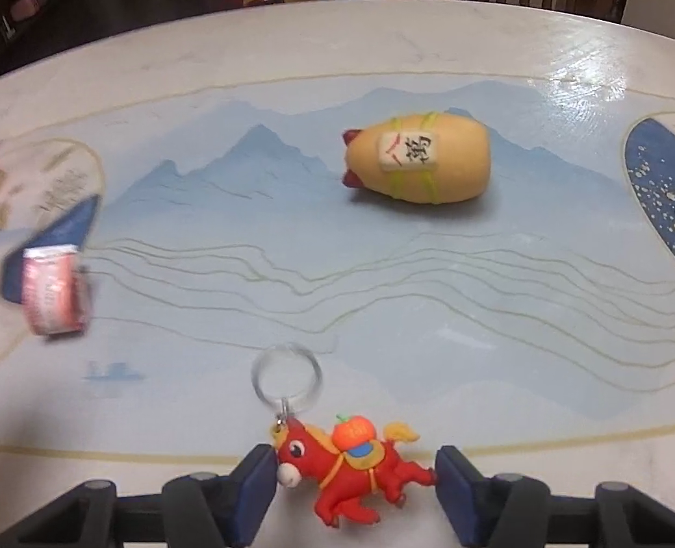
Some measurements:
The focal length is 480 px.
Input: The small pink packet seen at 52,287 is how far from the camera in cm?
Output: 22 cm.
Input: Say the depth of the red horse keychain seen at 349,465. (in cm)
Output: 14 cm.
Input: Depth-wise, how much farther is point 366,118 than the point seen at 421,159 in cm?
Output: 9 cm.
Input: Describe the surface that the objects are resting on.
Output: They are on a pale, glossy tabletop decorated with blue mountains and thin wavy gold lines.
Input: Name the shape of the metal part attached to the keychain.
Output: A round ring
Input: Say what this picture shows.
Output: A gripper is positioned around a red horse keychain on a decorated table, with a yellow-orange rounded object and a small pink packet farther away.
